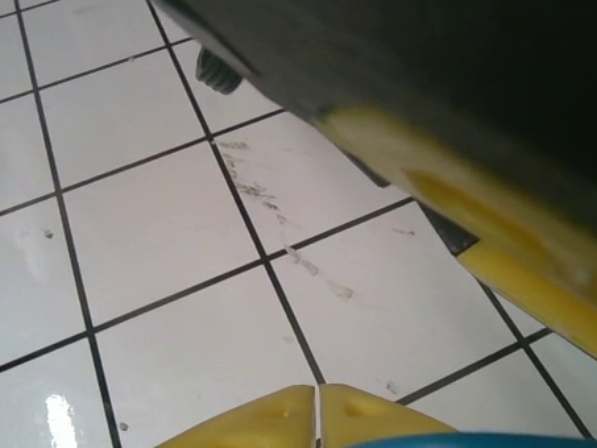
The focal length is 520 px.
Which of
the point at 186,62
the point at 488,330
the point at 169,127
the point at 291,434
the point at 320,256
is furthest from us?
the point at 186,62

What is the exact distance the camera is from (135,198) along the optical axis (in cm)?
31.9

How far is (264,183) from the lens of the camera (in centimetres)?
31.8

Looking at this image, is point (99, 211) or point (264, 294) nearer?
point (264, 294)

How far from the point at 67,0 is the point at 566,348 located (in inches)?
17.37

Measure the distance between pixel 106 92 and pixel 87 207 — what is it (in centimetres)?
9.7

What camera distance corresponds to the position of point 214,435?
73mm

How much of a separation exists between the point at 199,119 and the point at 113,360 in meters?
0.165

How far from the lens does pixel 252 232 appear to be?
30.1cm

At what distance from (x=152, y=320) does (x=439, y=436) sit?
22.9 centimetres

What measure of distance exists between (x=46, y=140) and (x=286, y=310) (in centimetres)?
20.5

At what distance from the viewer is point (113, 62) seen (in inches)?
15.15

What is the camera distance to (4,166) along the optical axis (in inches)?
13.36

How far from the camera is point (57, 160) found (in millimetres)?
339

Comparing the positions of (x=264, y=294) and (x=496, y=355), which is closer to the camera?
(x=496, y=355)

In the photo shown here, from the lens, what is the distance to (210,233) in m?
0.302

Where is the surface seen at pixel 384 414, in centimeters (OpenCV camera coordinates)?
(1.3, 2.8, 7.8)

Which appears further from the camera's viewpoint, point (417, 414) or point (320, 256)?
point (320, 256)

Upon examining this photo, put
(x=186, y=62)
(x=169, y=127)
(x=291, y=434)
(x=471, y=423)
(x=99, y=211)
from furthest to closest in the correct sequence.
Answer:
1. (x=186, y=62)
2. (x=169, y=127)
3. (x=99, y=211)
4. (x=471, y=423)
5. (x=291, y=434)

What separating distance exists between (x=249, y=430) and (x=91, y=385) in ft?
0.710

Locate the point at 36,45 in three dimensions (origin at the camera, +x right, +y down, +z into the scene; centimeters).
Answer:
(-20.2, -13.7, 40.1)

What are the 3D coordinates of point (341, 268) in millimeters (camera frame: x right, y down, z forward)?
(24, 24, 286)

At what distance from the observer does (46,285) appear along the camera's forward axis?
29.2 cm
